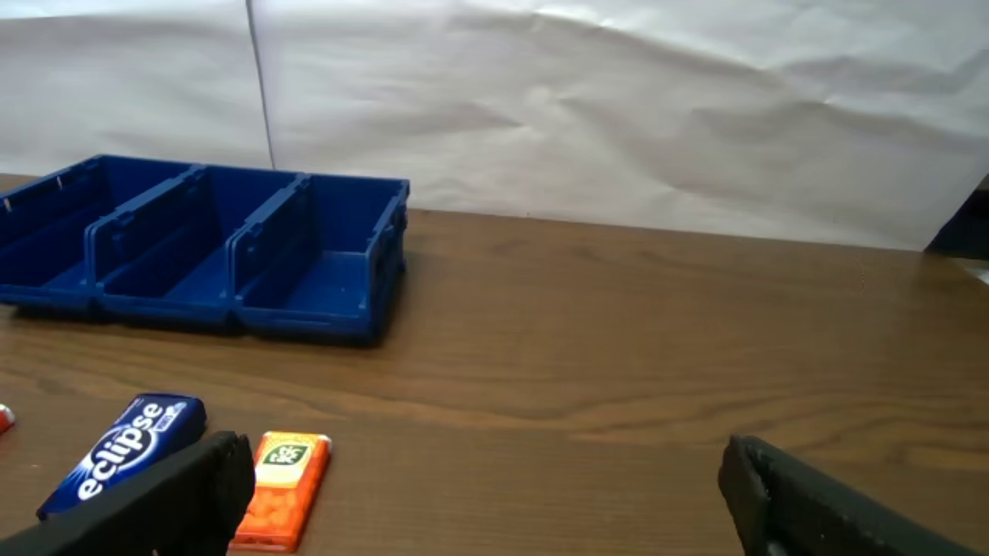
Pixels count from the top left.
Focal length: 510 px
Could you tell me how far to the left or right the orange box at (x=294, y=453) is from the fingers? 4.3in to the left
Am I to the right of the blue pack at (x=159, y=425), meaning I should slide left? yes
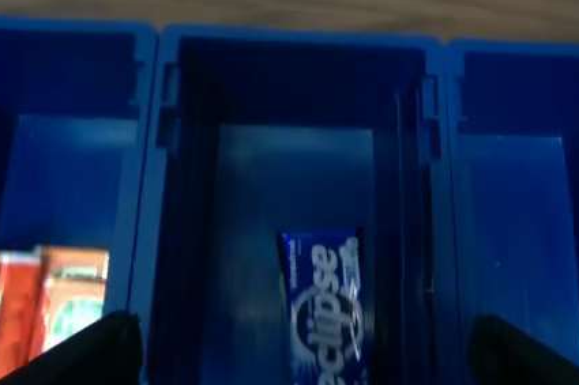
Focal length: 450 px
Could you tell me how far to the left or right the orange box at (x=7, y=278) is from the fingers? 5.0in to the left
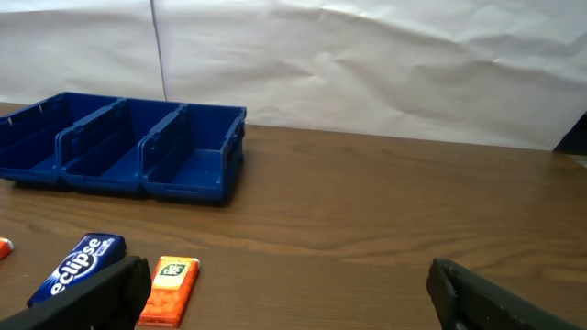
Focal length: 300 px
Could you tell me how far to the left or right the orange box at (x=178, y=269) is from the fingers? 4.2in to the left
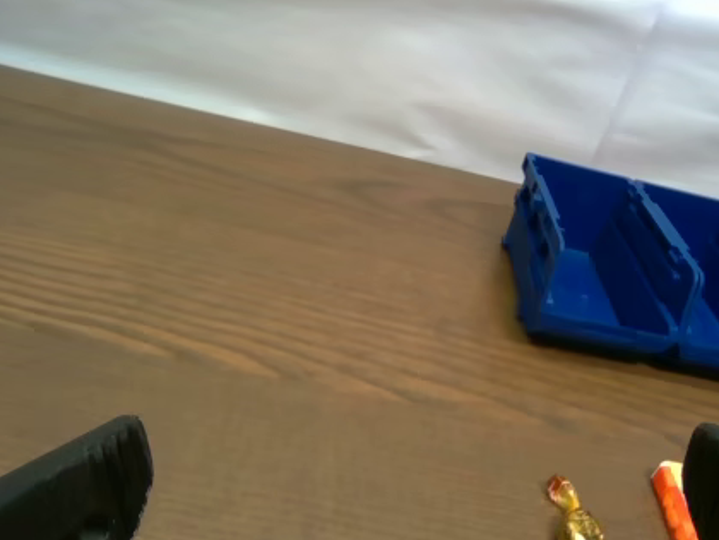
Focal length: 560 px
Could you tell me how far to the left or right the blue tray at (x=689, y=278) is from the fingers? 6.7in to the right
